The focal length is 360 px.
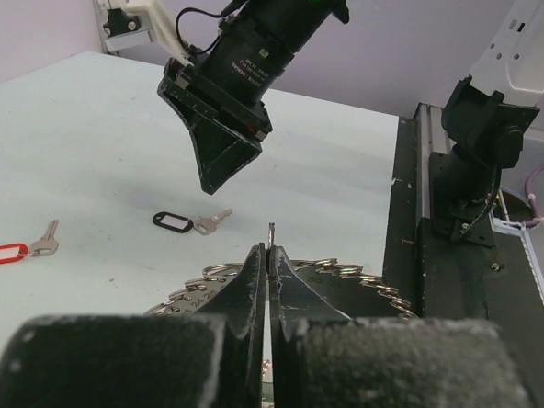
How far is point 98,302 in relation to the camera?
322 mm

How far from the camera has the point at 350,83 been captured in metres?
0.756

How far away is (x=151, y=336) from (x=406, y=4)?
2.505 feet

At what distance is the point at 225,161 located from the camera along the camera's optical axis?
0.339 m

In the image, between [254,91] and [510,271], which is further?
[510,271]

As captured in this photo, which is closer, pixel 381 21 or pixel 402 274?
pixel 402 274

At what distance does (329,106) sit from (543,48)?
0.385 metres

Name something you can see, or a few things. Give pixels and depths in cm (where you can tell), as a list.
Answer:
- keyring (360, 276)
- black-tagged key (174, 222): 40.9 cm
- red tag (0, 254): 35.0 cm

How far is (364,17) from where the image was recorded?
0.678 meters

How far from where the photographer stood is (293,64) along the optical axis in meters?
0.766

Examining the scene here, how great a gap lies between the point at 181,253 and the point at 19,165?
0.890 feet

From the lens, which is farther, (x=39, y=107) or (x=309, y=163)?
(x=39, y=107)

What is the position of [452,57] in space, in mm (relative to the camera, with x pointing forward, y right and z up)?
(678, 341, 277)

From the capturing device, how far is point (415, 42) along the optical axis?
2.234ft

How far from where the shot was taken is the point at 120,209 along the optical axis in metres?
0.419

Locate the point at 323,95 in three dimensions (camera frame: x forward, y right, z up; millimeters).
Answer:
(787, 111, 238)

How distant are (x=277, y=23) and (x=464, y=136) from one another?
27.1cm

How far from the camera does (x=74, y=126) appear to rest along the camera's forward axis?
0.554 m
